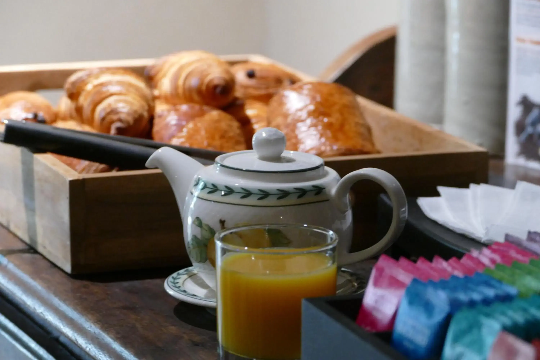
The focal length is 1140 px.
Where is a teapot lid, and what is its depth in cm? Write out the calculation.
Pixel: (269, 155)
Edge pixels: (217, 156), (323, 161)
Size in pixels = sqrt((323 - 217)^2 + (161 - 156)^2) = 106 px
Physical size: about 7.0 cm
Distance from the camera = focal length * physical size / size in pixels = 1140 * 7.0 / 106 = 75.3 cm
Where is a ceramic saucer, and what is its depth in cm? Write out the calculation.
Pixel: (207, 294)
Edge pixels: (164, 287), (365, 283)
Size in pixels = sqrt((365 - 164)^2 + (287 - 283)^2) = 201 px
Physical size: about 13.8 cm
Distance from the camera = focal length * physical size / size in pixels = 1140 * 13.8 / 201 = 78.3 cm
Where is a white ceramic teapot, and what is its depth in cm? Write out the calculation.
Pixel: (267, 196)
Edge pixels: (146, 164), (405, 205)
Size in pixels = sqrt((405 - 146)^2 + (205 - 164)^2) = 262 px
Physical size: about 17.3 cm
Distance from the camera = focal length * physical size / size in pixels = 1140 * 17.3 / 262 = 75.3 cm
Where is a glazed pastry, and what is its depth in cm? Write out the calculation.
Pixel: (321, 119)
Edge pixels: (270, 101), (377, 152)
Size in pixels = sqrt((377 - 270)^2 + (152 - 101)^2) = 119 px
Physical size: about 11.0 cm
Distance from the camera = focal length * physical size / size in pixels = 1140 * 11.0 / 119 = 105.4 cm
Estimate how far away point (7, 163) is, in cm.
97.9
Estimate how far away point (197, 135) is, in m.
1.045
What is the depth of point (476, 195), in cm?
86.5
